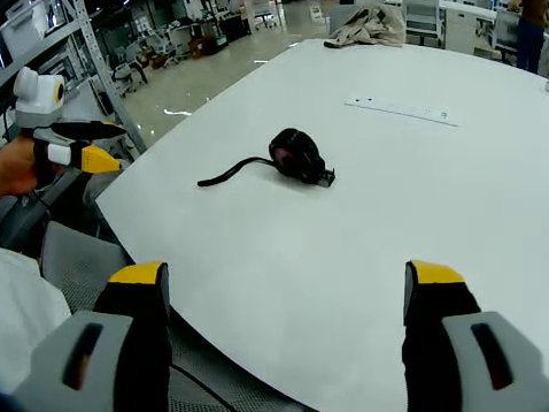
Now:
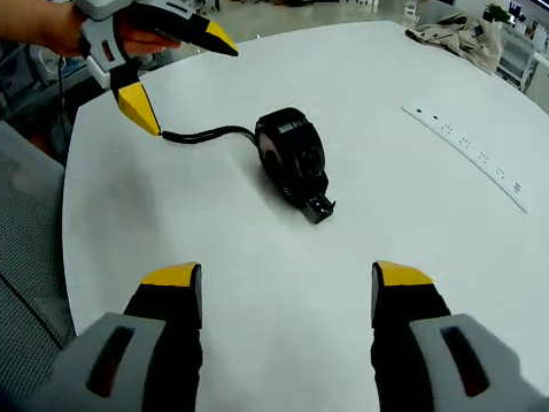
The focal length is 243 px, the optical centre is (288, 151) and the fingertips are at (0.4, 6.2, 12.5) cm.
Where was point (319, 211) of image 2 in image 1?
[327, 178]
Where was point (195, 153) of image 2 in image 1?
[231, 185]
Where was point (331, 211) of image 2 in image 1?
[334, 175]
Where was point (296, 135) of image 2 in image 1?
[298, 140]
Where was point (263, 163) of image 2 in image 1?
[280, 170]
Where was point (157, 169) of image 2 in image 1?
[210, 206]
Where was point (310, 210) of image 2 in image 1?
[322, 180]
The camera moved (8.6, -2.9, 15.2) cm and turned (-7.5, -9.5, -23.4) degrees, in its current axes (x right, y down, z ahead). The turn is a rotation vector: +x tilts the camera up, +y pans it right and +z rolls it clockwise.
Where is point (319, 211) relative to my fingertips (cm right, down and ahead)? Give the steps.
Same point in image 1: (327, 178)
Lens distortion: small
Corrected for the turn = (327, 178) rotated by (7.5, 9.5, 23.4) degrees = (360, 169)
Shift in y = 169 − 211 = -42 px
Pixels from centre = 169 − 151 = 18 px
Depth = (focal length × move down − pixels from centre × move ahead) / shift = (243 × (-2.9) − 18 × 15.2) / (-42) = (-704.7 − 273.6) / (-42) = -978.3 / (-42) = 23.3 cm
Right of the camera = (x − centre x) × depth / focal length = (319 − 288) × 23.3 / 243 = 3.0 cm
Down from the camera = (y − centre y) × depth / focal length = (211 − 151) × 23.3 / 243 = 5.8 cm
From the fingertips = (right, down, depth) − fingertips = (3.0, 5.8, 23.3) − (0.4, 6.2, 12.5) = (2.6, -0.4, 10.8) cm
Would the fingertips close on that exact spot? no
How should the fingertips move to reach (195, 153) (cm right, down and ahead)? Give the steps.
Same point in image 1: (231, 185)
Lens distortion: small
Corrected for the turn = (231, 185) rotated by (7.5, 9.5, 23.4) degrees = (269, 137)
Shift in x = 269 − 195 = 74 px
Pixels from centre = 269 − 288 = -19 px
Depth = (focal length × move right − pixels from centre × move ahead) / shift = (243 × 8.6 − (-19) × 15.2) / 74 = (2089.8 − (-288.8)) / 74 = 2378.6 / 74 = 32.1 cm
Right of the camera ≈ -12.9 cm
Down from the camera ≈ 0.3 cm
From the fingertips = (right, down, depth) − fingertips = (-12.9, 0.3, 32.1) − (0.4, 6.2, 12.5) = (-13.3, -5.9, 19.6) cm
Would the fingertips close on that exact spot? no
